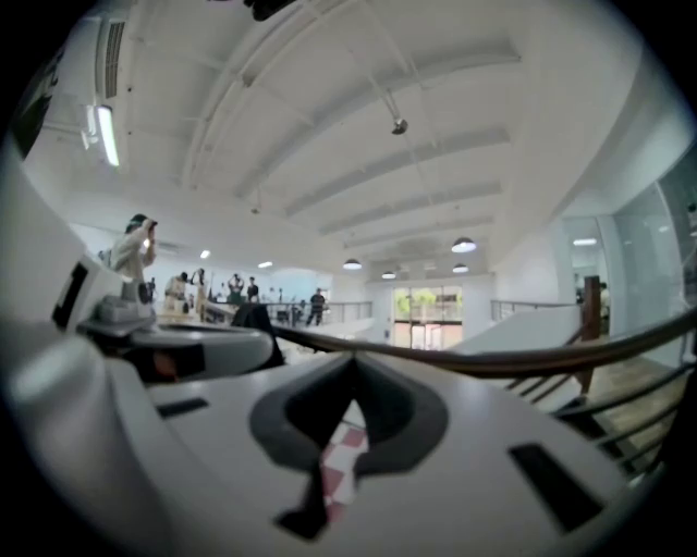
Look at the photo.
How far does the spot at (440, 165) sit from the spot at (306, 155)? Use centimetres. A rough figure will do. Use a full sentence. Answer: The distance of the spot at (306, 155) from the spot at (440, 165) is about 243 cm.
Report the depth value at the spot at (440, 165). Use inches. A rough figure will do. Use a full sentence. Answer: Measured from the camera, the spot at (440, 165) is 98 in away.
